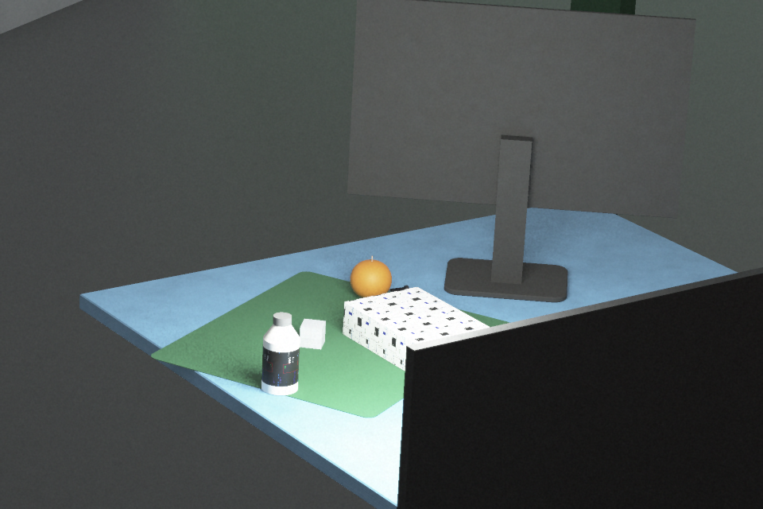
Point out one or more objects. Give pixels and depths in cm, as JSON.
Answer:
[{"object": "bottle", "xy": [280, 357], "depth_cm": 437.1}, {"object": "box", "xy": [402, 322], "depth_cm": 455.5}]

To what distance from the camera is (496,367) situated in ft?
13.186

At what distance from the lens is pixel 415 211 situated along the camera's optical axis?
738.7 cm

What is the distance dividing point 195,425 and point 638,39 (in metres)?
1.684

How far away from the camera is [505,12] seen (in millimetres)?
4751

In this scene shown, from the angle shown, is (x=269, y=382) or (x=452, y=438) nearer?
(x=452, y=438)

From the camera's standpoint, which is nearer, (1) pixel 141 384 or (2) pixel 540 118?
(2) pixel 540 118

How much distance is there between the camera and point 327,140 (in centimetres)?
792.6

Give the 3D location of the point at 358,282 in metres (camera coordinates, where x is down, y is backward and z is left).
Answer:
(0.050, -4.780, 0.041)

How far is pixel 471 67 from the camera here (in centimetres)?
479.0

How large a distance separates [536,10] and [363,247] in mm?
600

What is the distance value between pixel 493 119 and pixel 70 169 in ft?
9.648

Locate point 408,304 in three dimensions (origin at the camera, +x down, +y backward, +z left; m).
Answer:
(0.085, -4.635, -0.047)

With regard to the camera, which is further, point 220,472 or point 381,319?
point 220,472

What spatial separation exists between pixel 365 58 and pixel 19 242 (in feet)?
7.875

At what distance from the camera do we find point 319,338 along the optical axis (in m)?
4.577

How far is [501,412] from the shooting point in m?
4.054

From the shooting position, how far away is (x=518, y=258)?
4.878 metres
